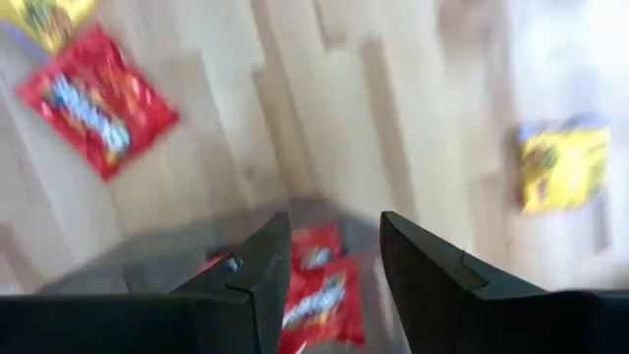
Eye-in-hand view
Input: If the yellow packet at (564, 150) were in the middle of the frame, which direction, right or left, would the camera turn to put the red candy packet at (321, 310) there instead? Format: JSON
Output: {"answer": "left"}
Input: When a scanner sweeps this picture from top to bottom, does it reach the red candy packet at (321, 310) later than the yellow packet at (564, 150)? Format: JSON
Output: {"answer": "yes"}
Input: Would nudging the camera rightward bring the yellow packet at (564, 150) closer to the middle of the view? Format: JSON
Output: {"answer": "yes"}
